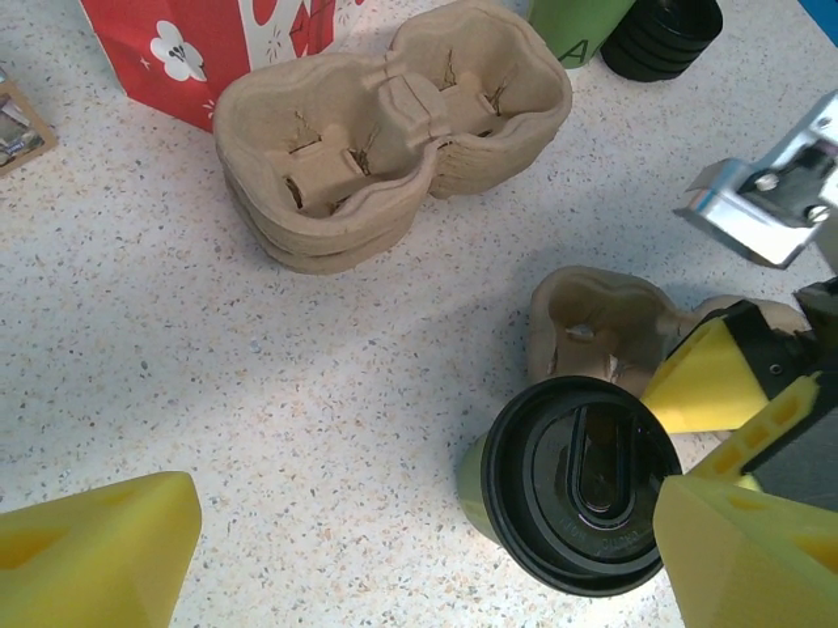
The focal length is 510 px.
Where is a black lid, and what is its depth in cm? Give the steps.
Location: (578, 457)
Edges: (555, 588), (598, 380)
Apparent size = √((598 - 555)² + (588 - 380)²) = 212 px
Real size ≈ 8.5 cm
Distance from the camera = focal length × real size / apparent size = 510 × 8.5 / 212 = 20.4 cm
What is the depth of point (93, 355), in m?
0.296
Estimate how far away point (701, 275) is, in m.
0.396
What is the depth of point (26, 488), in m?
0.268
